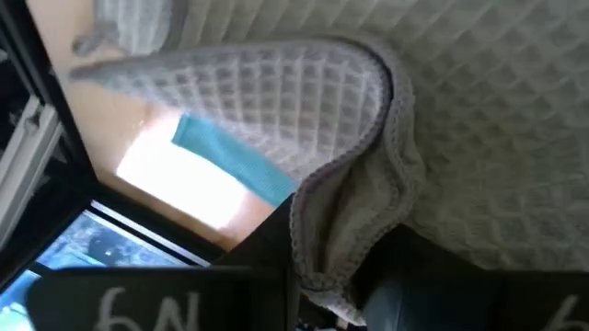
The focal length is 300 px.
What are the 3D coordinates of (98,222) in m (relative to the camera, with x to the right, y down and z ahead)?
(-0.208, 0.061, 0.317)

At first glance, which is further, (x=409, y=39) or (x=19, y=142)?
(x=19, y=142)

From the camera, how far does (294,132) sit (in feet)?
0.423

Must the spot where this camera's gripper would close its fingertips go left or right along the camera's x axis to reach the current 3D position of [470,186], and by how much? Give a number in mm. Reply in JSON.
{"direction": "right", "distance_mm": 59}

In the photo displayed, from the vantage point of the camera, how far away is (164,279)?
0.035 m

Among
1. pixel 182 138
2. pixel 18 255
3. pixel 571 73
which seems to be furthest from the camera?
pixel 18 255

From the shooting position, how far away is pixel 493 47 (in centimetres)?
8.7

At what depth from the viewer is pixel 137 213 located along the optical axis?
30.9cm

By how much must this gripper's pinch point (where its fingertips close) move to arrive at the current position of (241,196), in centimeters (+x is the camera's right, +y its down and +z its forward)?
(-4.7, 0.4, 10.3)

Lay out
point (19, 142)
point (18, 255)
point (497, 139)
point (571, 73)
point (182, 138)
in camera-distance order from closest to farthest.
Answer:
point (571, 73), point (497, 139), point (182, 138), point (19, 142), point (18, 255)

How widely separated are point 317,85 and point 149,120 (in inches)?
4.98

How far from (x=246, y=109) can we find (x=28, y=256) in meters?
0.270

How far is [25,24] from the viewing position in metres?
0.163

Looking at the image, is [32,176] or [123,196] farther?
[123,196]

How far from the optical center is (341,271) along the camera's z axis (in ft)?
0.237

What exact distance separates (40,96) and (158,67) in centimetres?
14.9

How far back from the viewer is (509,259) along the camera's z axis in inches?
4.19

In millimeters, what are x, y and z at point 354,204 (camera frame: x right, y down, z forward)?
(18, 11, 86)

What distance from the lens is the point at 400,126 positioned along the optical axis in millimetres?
91

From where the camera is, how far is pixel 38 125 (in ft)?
0.727

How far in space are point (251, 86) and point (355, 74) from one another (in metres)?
0.042

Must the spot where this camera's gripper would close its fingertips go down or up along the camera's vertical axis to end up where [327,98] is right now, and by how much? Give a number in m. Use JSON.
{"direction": "up", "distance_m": 0.044}

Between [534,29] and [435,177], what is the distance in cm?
5.7

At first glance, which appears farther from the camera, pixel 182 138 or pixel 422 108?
pixel 182 138

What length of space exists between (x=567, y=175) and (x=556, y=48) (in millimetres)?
44

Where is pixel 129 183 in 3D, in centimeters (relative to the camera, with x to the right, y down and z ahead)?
(-14.9, 1.7, 27.0)

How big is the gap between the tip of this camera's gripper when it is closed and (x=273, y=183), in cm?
7.5
